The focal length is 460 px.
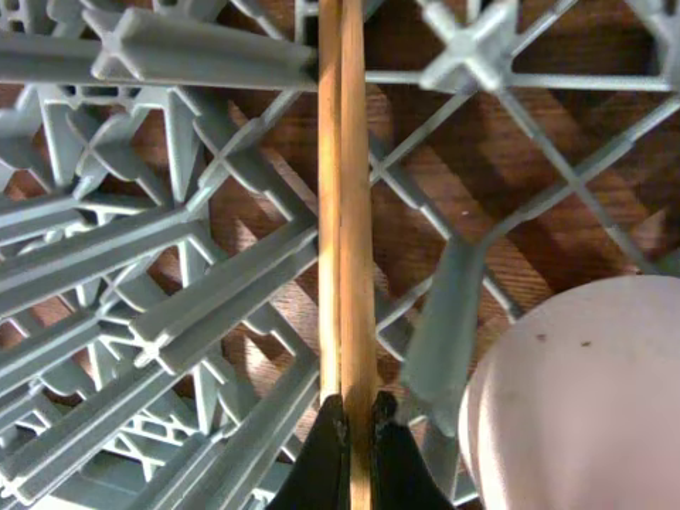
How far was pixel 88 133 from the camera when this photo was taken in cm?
17.0

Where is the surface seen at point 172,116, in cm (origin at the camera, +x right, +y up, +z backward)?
(-5.7, 4.7, -16.1)

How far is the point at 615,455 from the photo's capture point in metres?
0.067

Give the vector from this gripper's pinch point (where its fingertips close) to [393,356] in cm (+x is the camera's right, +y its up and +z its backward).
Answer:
(1.5, -0.3, -7.4)

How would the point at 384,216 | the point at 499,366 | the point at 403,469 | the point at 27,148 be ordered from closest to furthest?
the point at 403,469 → the point at 499,366 → the point at 384,216 → the point at 27,148

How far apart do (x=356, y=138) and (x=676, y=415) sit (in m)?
0.081

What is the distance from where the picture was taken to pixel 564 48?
122mm

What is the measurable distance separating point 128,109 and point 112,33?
0.098 meters

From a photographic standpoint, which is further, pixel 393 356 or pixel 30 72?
pixel 393 356

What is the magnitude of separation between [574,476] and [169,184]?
16.3cm

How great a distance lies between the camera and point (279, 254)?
5.23 inches

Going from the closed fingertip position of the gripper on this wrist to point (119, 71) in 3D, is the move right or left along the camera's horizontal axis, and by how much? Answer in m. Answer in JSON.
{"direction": "left", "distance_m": 0.041}

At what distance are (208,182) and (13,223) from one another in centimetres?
7.1

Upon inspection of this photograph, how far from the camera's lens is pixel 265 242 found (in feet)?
0.444

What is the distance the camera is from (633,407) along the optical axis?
70 mm

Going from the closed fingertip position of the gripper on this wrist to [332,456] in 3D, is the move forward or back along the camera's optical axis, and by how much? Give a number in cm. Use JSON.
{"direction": "back", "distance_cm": 2.7}

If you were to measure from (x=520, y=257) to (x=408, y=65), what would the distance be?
0.231ft

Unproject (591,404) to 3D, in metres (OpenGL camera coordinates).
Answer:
(0.042, -0.025, -0.074)

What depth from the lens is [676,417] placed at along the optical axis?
66 mm

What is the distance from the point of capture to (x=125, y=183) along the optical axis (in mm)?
186

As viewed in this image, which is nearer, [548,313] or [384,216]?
[548,313]

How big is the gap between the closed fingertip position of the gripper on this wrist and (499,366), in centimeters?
3.1

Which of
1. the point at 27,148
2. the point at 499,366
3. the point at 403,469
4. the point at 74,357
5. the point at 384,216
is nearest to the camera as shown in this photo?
the point at 403,469

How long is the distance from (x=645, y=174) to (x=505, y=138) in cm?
4.1

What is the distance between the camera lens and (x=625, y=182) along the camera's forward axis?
130 millimetres

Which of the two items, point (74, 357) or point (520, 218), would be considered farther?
point (74, 357)

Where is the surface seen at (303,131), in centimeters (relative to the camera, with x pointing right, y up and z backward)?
(-1.2, 4.2, -15.8)
